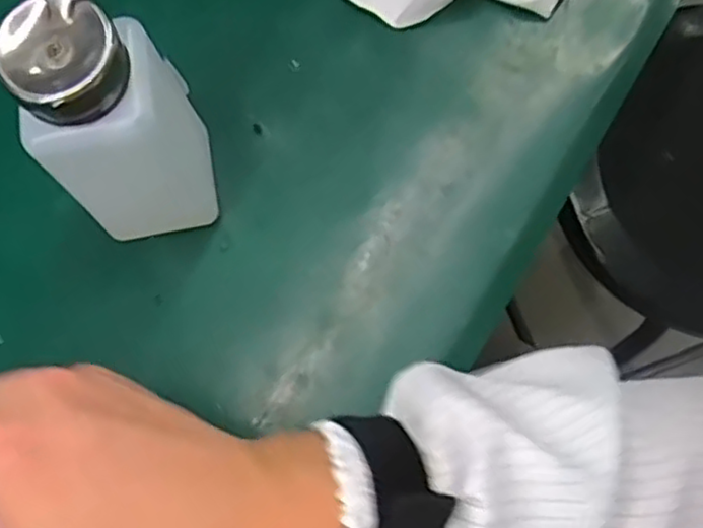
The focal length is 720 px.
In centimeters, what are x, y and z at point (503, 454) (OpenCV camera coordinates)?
(4.9, 6.2, 23.4)

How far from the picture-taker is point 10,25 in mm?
234

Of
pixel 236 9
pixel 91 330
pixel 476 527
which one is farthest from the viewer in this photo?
pixel 236 9

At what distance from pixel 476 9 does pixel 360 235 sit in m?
0.13

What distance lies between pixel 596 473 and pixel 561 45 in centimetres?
22.1

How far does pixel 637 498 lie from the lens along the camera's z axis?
0.798 feet

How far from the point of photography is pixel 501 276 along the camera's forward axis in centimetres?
33.7

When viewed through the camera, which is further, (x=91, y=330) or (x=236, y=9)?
(x=236, y=9)

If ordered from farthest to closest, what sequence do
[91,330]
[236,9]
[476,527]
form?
[236,9] > [91,330] > [476,527]

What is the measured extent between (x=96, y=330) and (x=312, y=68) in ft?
0.55

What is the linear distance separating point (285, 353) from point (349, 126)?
117 millimetres

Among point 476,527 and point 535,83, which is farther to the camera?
point 535,83

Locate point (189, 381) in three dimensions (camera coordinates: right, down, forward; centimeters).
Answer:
(-7.5, 5.4, 32.9)

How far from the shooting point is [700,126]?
62.9 cm

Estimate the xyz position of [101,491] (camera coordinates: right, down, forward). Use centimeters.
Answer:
(-7.3, 6.6, 20.7)

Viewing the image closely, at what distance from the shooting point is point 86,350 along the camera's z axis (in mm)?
332

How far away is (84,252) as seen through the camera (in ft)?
1.14

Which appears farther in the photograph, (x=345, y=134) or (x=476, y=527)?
(x=345, y=134)

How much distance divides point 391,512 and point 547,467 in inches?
2.09

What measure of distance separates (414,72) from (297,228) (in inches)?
3.90

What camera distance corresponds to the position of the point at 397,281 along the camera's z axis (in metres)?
0.34

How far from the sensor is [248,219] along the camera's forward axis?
349 mm

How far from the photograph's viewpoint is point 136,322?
33.7cm
